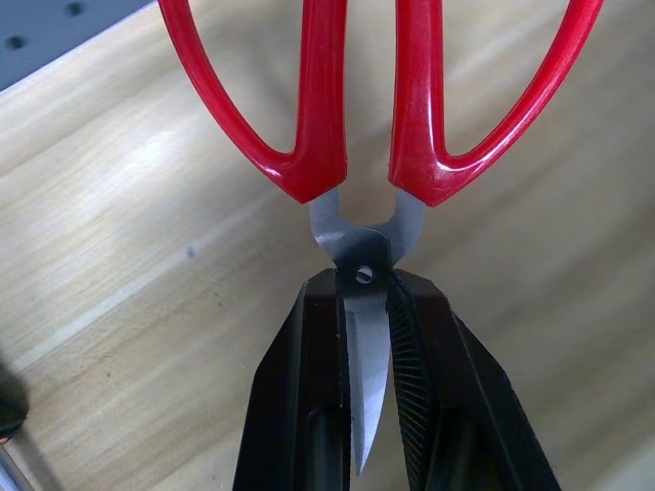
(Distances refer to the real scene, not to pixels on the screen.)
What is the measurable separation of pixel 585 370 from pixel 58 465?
0.599ft

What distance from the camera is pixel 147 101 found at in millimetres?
165

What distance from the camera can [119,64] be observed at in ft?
0.56

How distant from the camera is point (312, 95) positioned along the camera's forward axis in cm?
8.1

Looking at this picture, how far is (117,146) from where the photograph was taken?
0.529 ft

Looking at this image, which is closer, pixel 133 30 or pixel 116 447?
pixel 116 447

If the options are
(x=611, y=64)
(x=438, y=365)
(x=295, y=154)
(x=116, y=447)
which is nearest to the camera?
(x=438, y=365)

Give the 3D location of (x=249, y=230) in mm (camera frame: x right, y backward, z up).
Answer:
(-28, -151, 7)

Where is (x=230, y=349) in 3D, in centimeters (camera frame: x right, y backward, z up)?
(-3.3, -14.2, -3.5)

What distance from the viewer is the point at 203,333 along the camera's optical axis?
143mm

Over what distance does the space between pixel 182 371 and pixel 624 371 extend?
153mm

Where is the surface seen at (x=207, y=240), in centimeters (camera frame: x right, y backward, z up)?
(-4.4, -15.0, 0.3)

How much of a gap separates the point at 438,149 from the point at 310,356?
0.05 m

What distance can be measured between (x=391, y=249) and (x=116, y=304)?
0.352 feet

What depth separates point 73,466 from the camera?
0.445 feet

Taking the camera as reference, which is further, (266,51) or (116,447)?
(266,51)

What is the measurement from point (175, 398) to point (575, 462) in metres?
0.14

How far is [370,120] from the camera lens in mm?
158

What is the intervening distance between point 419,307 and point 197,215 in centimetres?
10.4

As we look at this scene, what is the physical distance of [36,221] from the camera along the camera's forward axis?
6.13 inches

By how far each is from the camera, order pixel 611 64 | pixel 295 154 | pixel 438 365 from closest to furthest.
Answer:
1. pixel 438 365
2. pixel 295 154
3. pixel 611 64

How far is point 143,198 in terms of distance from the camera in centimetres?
15.5
